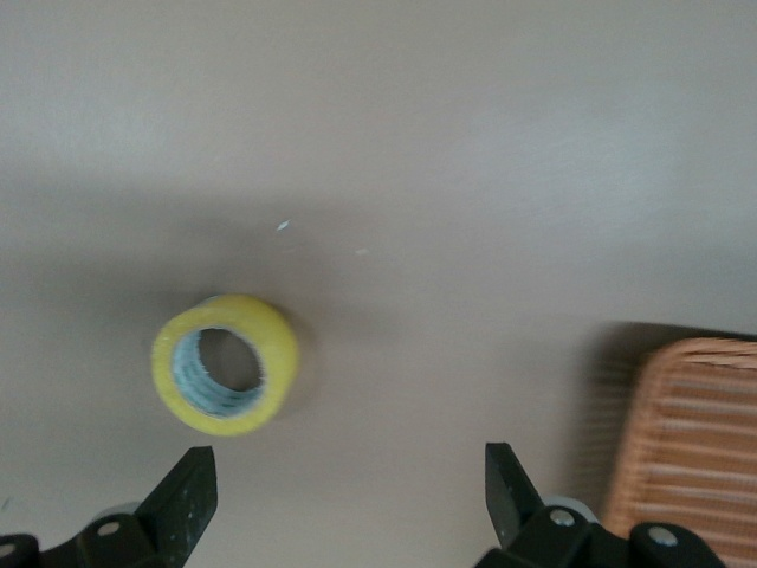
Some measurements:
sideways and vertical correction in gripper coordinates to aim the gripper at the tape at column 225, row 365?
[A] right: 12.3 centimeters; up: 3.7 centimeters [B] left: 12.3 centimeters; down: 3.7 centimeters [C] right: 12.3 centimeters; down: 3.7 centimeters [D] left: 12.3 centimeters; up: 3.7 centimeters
B
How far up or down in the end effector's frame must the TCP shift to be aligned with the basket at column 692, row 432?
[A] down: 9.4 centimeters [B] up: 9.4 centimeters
A
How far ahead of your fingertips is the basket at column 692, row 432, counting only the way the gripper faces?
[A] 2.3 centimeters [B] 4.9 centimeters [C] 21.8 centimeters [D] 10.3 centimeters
C
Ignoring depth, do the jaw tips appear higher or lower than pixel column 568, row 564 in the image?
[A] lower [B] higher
B
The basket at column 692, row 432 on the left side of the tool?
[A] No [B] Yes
A
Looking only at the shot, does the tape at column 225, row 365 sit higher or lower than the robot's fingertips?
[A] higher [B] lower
A
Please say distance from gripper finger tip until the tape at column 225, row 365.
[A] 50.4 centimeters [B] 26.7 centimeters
B
